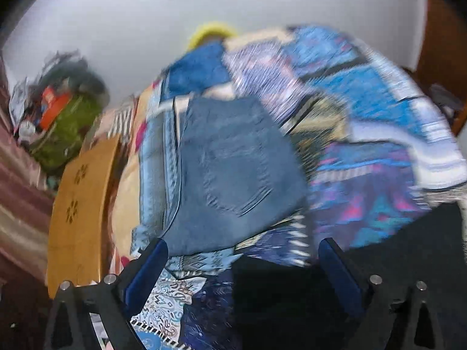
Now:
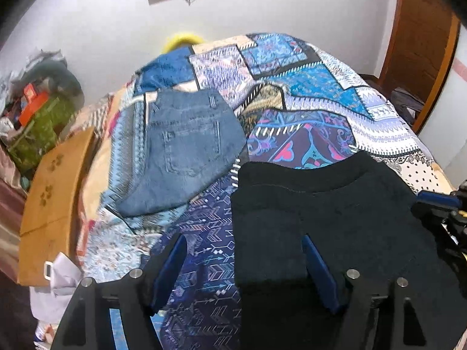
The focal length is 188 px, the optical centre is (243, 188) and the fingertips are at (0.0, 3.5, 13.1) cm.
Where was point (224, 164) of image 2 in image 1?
[278, 208]
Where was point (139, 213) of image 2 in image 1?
[178, 254]
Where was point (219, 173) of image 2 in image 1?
[272, 219]
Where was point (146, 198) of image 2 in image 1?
[184, 238]
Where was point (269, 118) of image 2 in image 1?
[334, 156]
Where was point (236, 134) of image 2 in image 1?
[287, 162]
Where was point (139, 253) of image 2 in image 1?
[181, 299]
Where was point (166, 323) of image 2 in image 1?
out of view
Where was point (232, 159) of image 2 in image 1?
[290, 205]
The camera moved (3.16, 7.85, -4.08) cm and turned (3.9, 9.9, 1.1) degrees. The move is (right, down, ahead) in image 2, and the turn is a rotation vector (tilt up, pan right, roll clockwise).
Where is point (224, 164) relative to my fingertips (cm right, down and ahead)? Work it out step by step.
Same point in image 1: (278, 208)
Lens distortion: small
Without the rotation = (278, 208) rotated by (-3.9, -9.9, -1.1) degrees = (246, 220)
Parallax in y = 220 − 164 = 56 px
Pixels from centre = 220 − 188 = 32 px
Depth = (focal length × move down − pixels from centre × move ahead) / parallax = (188 × 7.85 − 32 × (-4.08)) / 56 = (1475.8 − (-130.56)) / 56 = 1606.36 / 56 = 28.7 cm
Right of the camera = (x − centre x) × depth / focal length = (224 − 243) × 28.7 / 188 = -2.9 cm
Down from the camera = (y − centre y) × depth / focal length = (164 − 188) × 28.7 / 188 = -3.7 cm
Offset = (right, down, depth) − fingertips = (-2.9, -3.7, 28.7) − (0.0, 3.5, 13.1) = (-2.9, -7.2, 15.6) cm
Between the fingers? no
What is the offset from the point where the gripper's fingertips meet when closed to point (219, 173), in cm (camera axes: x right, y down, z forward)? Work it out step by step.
Same point in image 1: (272, 219)
Lens distortion: small
Without the rotation = (272, 219) rotated by (-3.9, -9.9, -1.1) degrees = (240, 232)
Parallax in y = 232 − 173 = 59 px
Pixels from centre = 232 − 188 = 44 px
Depth = (focal length × move down − pixels from centre × move ahead) / parallax = (188 × 7.85 − 44 × (-4.08)) / 59 = (1475.8 − (-179.52)) / 59 = 1655.32 / 59 = 28.1 cm
Right of the camera = (x − centre x) × depth / focal length = (219 − 243) × 28.1 / 188 = -3.6 cm
Down from the camera = (y − centre y) × depth / focal length = (173 − 188) × 28.1 / 188 = -2.2 cm
Offset = (right, down, depth) − fingertips = (-3.6, -2.2, 28.1) − (0.0, 3.5, 13.1) = (-3.6, -5.7, 15.0) cm
Between the fingers? no
